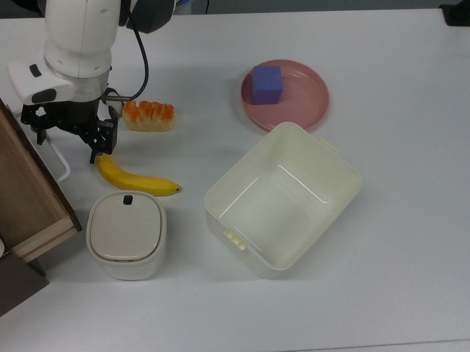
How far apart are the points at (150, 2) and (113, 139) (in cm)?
23.2
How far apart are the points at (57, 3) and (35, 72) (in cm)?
11.4
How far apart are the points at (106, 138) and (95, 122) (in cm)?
3.0
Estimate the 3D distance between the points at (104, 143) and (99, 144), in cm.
2.4
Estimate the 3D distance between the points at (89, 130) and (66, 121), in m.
0.052
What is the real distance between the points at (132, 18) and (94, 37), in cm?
10.0
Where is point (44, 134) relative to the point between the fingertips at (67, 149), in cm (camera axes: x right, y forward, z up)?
-3.6, -1.1, 2.5
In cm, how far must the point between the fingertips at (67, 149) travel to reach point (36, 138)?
5.3
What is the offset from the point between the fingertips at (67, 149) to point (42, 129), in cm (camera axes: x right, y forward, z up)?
-2.7, -4.9, 3.0
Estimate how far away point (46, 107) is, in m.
0.666
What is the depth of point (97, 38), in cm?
51.5
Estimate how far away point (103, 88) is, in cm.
61.2
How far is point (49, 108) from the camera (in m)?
0.640
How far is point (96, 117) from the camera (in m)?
0.679
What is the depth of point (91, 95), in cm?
59.6
